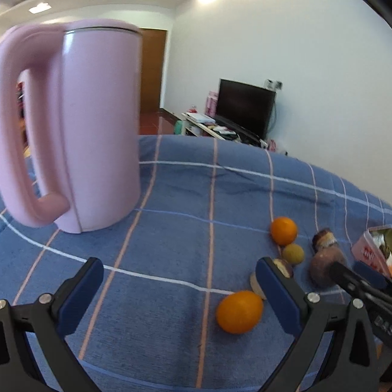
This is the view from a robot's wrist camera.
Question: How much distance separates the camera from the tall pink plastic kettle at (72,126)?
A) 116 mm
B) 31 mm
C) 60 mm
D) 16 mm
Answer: A)

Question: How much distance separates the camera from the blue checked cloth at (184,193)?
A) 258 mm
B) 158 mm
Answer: A)

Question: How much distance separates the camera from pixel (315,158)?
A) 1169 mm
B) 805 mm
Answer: A)

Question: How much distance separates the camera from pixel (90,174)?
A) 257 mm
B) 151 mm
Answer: B)

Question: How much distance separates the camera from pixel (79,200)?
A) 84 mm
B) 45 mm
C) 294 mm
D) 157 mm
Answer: D)

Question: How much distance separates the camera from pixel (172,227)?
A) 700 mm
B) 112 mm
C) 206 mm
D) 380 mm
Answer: C)

